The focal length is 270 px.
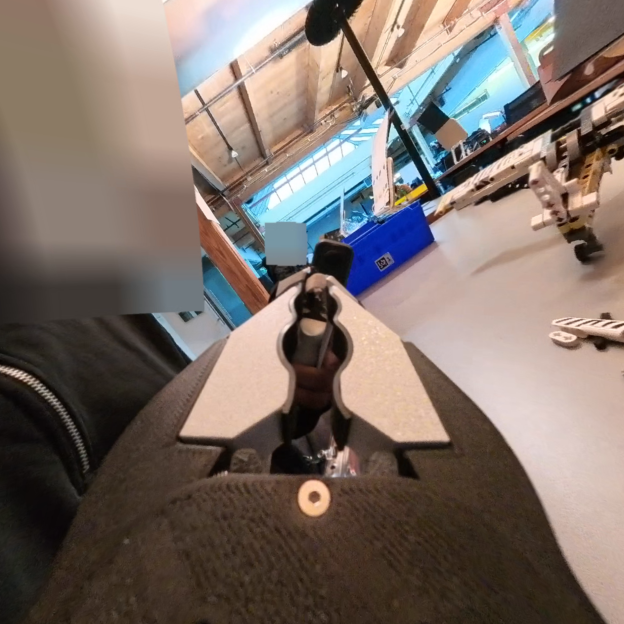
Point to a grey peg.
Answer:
[316, 278]

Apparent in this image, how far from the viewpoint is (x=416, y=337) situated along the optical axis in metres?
0.29

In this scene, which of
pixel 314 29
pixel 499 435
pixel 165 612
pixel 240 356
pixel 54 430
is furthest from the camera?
pixel 314 29

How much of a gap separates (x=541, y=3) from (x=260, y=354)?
8.31m

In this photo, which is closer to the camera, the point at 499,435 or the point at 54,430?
the point at 499,435

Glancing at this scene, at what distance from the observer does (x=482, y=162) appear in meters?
2.40

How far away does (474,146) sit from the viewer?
255.2 cm

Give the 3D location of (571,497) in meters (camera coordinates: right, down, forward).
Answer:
(0.101, 0.072, 0.103)

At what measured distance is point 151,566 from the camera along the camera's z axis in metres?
0.04

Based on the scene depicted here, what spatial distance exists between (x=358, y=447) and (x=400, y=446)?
14 millimetres

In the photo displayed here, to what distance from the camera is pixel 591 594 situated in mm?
81

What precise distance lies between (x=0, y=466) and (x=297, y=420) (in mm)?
185

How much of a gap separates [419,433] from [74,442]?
197 mm

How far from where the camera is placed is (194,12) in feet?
6.39

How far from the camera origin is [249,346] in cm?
9.2

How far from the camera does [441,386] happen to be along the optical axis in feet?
0.25

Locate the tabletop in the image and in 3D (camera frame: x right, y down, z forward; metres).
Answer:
[447, 303], at (0.161, -0.010, 0.316)

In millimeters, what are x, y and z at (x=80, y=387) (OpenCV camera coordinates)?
(-159, 52, 190)

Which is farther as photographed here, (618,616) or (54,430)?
(54,430)
